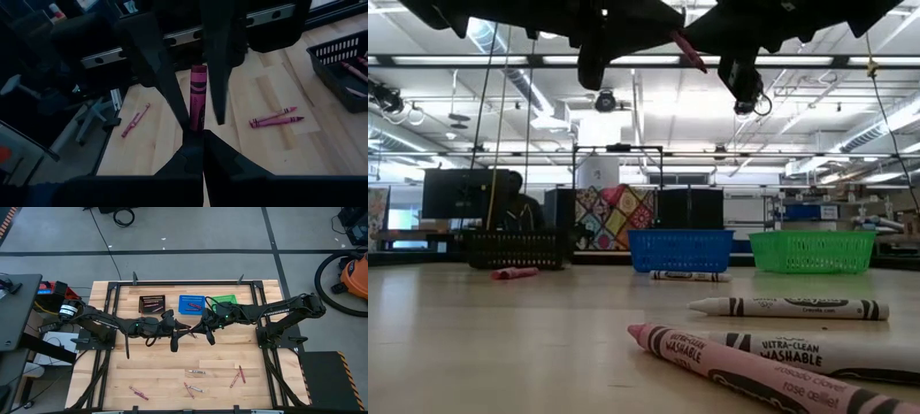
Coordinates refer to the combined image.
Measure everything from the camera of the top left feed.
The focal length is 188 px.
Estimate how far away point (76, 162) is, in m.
1.798
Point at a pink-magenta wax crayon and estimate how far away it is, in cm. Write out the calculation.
Position in the image: (198, 95)
Opposite edges: (196, 131), (199, 65)
Size in the image = sqrt((199 - 196)^2 + (131 - 65)^2) = 66 px
Actual size ≈ 3.5 cm
Depth = focal length * actual size / size in the image = 188 * 3.5 / 66 = 10.0 cm
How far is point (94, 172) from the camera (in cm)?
44.3
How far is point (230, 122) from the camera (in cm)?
39.3
